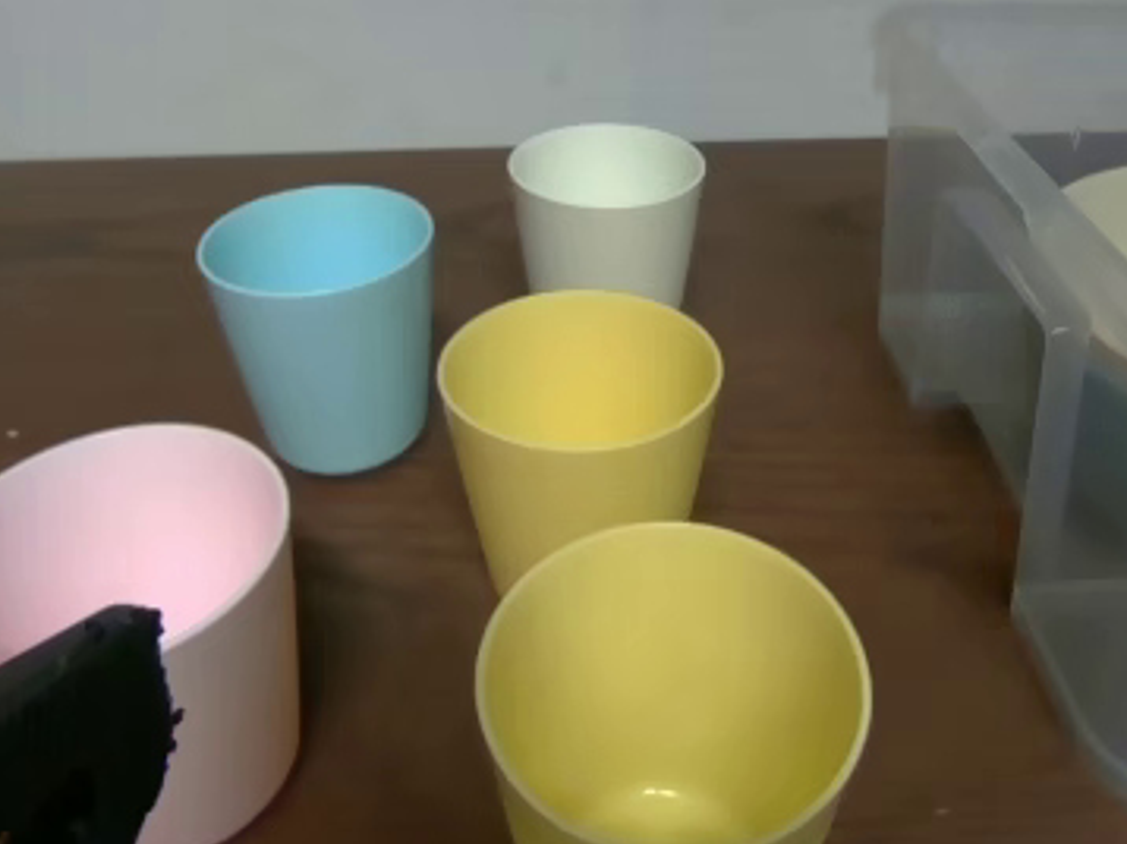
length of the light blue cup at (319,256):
10 cm
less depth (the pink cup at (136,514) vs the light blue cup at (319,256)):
the pink cup
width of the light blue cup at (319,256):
7 cm
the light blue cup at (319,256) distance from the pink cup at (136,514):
13 cm
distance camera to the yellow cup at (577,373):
32 cm
